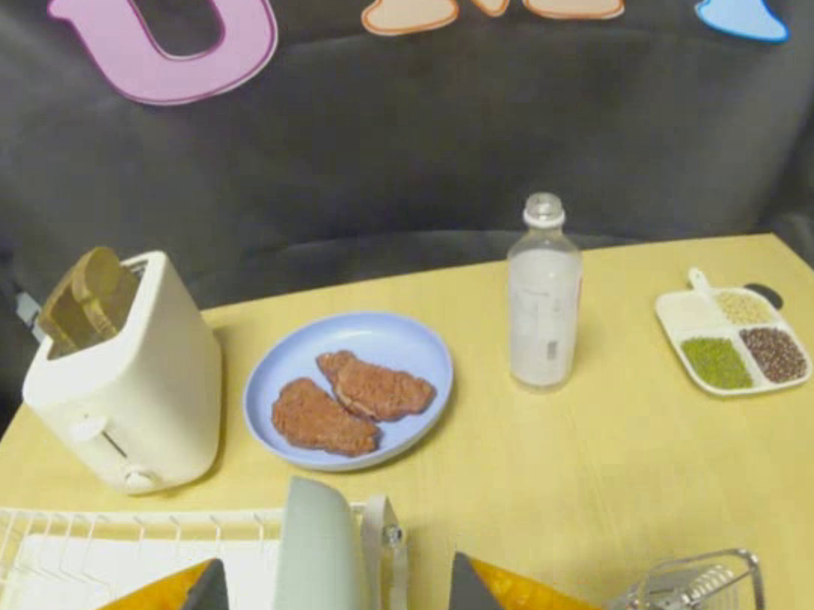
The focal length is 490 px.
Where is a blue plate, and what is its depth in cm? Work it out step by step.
Pixel: (386, 338)
Edge pixels: (247, 425), (450, 358)
Size in pixels = √((450 - 247)² + (425 - 358)²) = 214 px
Real size ≈ 19.8 cm
Depth = focal length × real size / size in pixels = 490 × 19.8 / 214 = 45.3 cm
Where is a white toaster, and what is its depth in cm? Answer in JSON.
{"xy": [125, 398], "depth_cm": 34.6}
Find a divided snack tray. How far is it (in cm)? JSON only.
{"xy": [707, 315], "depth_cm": 40.9}
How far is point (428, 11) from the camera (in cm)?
41.9
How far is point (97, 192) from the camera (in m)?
0.631
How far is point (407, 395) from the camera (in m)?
0.423
